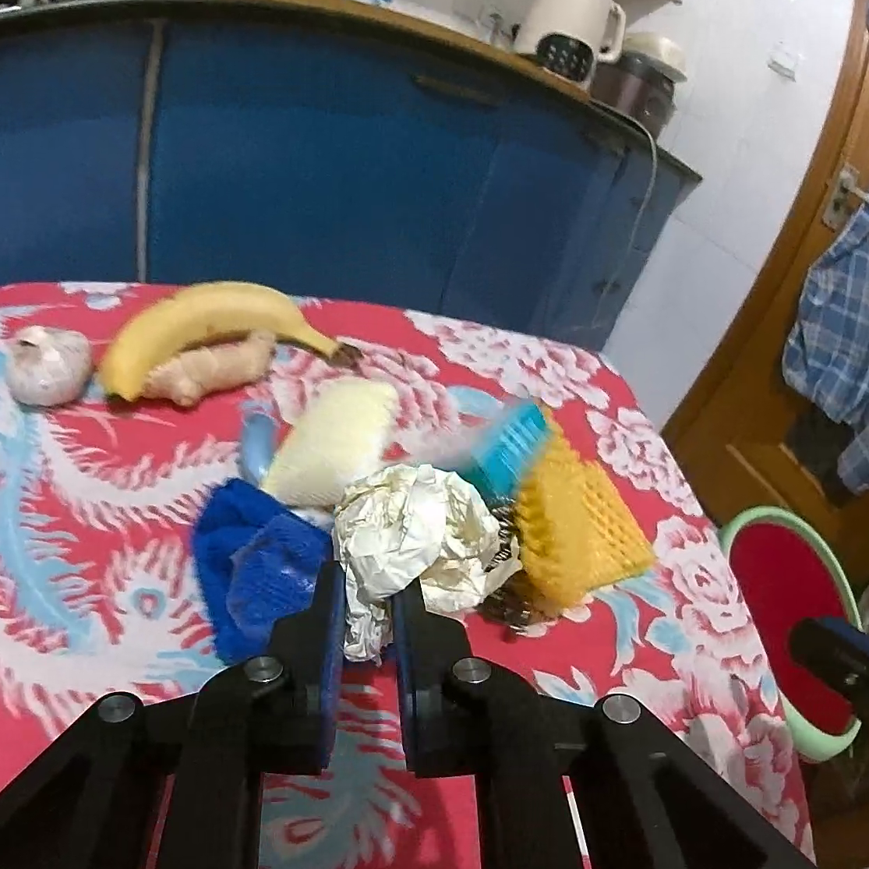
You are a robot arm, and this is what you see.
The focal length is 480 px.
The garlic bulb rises 4 cm from the table.
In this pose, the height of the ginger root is 2 cm.
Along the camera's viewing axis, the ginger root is 25 cm out.
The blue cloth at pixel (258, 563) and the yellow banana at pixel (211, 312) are 19 cm apart.
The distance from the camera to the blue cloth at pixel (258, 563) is 16 cm.
